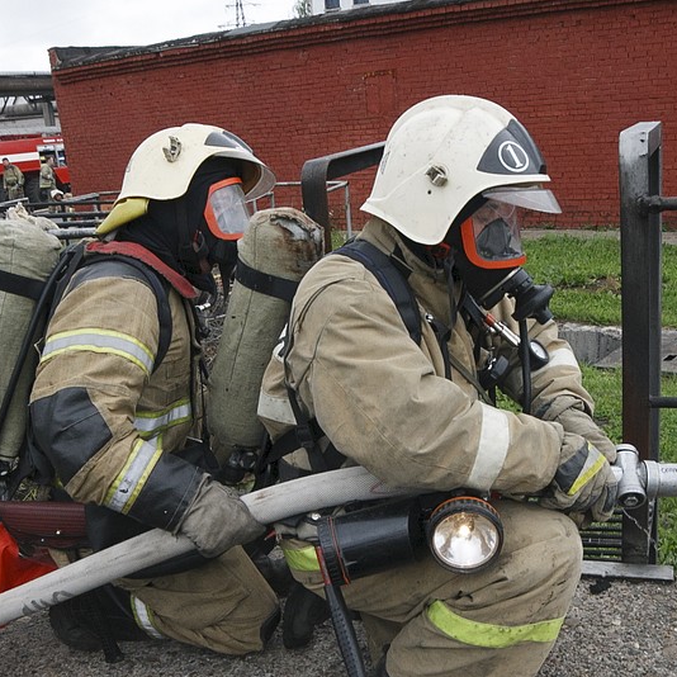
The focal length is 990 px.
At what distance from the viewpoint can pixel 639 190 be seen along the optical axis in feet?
8.98

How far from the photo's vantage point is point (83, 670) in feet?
9.42

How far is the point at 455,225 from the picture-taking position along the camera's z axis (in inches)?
91.3

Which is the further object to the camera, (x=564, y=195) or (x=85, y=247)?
(x=564, y=195)

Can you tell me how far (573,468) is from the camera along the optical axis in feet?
7.38

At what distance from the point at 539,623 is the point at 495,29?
42.1ft

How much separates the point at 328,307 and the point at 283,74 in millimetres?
14162

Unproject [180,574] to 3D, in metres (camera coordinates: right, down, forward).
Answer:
(-0.44, 0.67, 2.77)

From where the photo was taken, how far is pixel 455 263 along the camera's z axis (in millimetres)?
2395

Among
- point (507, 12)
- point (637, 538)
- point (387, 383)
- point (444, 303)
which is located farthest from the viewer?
point (507, 12)

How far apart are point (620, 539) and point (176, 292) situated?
5.45 ft

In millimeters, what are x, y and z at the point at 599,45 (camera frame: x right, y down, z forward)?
(3457, -3846, 13407)

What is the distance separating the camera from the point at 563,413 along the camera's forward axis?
2.77m

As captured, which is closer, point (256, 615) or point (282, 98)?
point (256, 615)

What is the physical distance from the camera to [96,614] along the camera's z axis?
112 inches

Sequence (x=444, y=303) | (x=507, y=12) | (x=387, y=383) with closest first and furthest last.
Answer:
1. (x=387, y=383)
2. (x=444, y=303)
3. (x=507, y=12)

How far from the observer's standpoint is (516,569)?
7.31 ft

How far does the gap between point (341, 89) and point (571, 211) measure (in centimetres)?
397

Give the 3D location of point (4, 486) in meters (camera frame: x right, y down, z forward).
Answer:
(-0.92, 0.41, 2.77)

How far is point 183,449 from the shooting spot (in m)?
2.87

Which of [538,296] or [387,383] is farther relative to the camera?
[538,296]

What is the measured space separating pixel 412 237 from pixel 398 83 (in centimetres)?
1310

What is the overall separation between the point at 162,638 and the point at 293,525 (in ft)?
2.54
